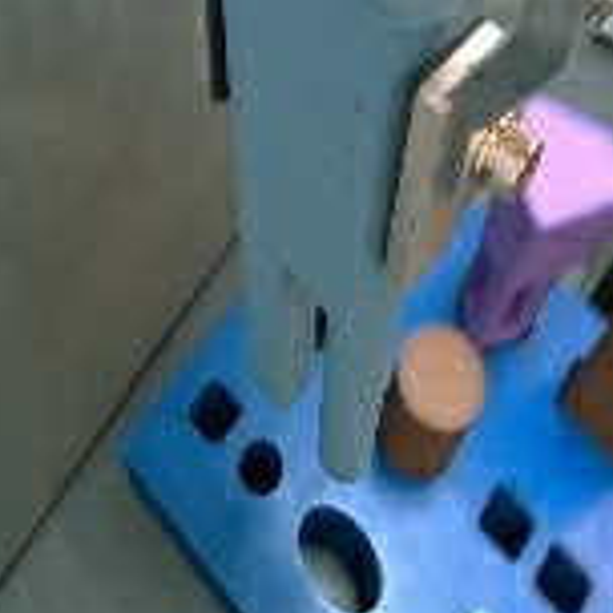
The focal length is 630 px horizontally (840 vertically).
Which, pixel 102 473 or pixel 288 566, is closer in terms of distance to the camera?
pixel 288 566

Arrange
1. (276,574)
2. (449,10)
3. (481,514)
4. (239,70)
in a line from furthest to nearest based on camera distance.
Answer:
(481,514) → (276,574) → (239,70) → (449,10)

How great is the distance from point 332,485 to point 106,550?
129 mm

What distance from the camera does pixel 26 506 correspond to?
334mm

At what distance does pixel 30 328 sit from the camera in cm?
33.0

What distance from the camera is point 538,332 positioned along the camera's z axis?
366 mm

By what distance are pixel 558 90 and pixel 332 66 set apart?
0.45m

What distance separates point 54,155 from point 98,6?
71mm

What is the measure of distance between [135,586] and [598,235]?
0.27 metres

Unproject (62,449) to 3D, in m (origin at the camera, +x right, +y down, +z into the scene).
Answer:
(-0.136, 0.060, 0.347)

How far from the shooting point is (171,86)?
15.12 inches

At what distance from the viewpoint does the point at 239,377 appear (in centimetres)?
33.7

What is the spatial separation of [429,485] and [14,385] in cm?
21.9

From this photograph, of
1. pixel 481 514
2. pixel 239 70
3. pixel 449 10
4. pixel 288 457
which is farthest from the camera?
pixel 481 514

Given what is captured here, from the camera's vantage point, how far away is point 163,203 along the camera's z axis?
0.38 meters

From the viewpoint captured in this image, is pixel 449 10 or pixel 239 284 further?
pixel 239 284

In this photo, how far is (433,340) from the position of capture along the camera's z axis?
0.976 ft

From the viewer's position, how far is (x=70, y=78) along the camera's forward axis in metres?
0.34

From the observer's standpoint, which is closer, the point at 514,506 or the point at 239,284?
the point at 514,506

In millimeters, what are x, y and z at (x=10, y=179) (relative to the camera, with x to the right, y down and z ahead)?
(-154, -50, 319)

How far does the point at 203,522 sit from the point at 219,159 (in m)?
0.19

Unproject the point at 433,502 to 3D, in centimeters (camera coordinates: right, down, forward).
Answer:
(6.3, 7.3, 32.0)

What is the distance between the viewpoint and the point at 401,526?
0.31 meters
